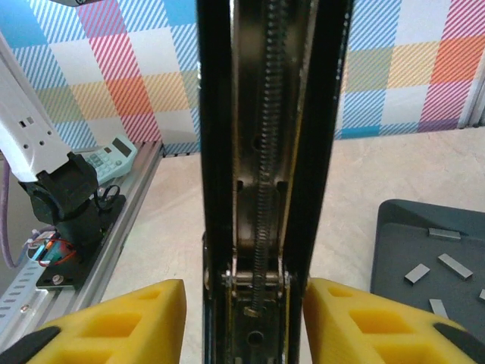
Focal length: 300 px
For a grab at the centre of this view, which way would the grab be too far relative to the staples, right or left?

Left.

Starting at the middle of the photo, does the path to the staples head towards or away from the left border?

Away from.

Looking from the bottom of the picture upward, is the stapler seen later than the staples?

Yes.

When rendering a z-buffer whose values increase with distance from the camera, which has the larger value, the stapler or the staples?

The staples.

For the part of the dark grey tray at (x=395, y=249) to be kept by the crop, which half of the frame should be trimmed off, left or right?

Left.

